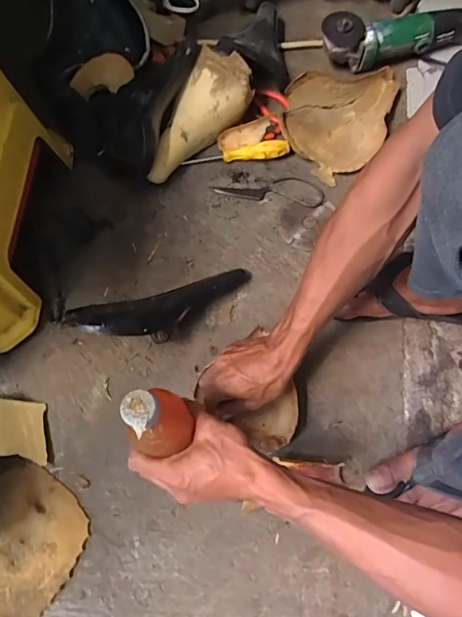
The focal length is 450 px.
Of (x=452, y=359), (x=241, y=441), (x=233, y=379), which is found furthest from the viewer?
(x=452, y=359)

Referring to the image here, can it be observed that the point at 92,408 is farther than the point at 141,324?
Yes

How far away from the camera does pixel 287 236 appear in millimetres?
712

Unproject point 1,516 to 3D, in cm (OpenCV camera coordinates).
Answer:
(-28.5, 25.7, 56.0)

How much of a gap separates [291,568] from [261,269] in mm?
404

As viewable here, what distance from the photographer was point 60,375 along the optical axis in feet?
2.075

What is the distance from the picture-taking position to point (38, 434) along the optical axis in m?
0.593

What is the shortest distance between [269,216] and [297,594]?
522mm

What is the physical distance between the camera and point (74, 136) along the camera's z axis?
717 mm

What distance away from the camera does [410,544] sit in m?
0.349

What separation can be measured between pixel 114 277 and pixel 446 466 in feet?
1.637

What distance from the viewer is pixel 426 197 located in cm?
30.9

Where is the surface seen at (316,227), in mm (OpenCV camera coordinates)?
(135, -127, 711)

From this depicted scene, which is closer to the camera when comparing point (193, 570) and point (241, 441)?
point (241, 441)

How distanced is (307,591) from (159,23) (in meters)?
0.904

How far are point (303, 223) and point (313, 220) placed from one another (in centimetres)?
1.6

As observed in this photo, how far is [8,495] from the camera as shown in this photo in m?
0.568

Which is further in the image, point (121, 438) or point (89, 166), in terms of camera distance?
point (89, 166)

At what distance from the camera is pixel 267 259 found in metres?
0.698

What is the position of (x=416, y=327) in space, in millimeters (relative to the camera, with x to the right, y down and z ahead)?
(271, 27, 661)

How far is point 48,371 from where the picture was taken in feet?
2.079

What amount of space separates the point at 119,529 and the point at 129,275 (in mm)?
349

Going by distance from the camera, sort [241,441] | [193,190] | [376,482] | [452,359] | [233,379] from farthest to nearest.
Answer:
1. [193,190]
2. [452,359]
3. [376,482]
4. [233,379]
5. [241,441]
